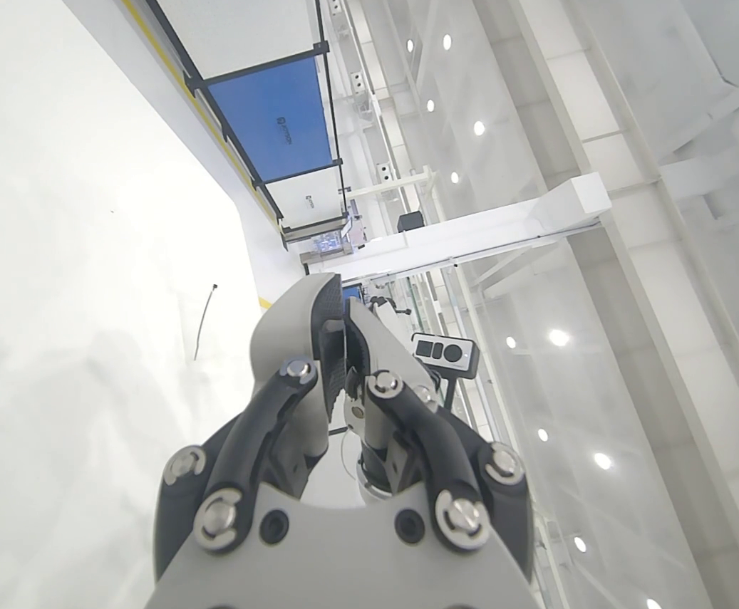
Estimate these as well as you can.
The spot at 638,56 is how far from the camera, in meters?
2.715 meters
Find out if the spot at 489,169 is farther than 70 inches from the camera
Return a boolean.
true
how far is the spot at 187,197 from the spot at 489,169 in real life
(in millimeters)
4151 millimeters
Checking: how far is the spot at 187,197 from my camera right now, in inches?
17.4 inches
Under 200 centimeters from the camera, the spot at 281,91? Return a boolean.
true
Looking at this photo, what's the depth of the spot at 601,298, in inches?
129.0 inches
